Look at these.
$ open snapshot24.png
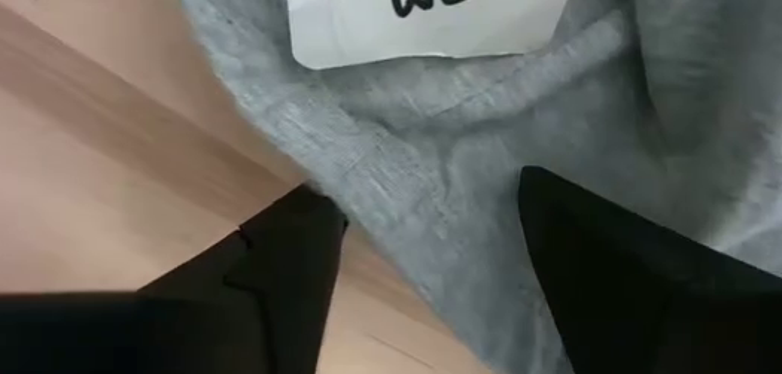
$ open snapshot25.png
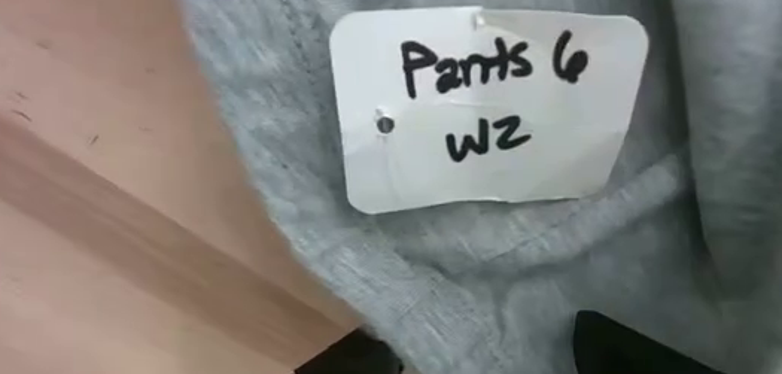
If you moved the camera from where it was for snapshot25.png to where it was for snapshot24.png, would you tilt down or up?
Down
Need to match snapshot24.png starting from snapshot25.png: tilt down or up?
Down
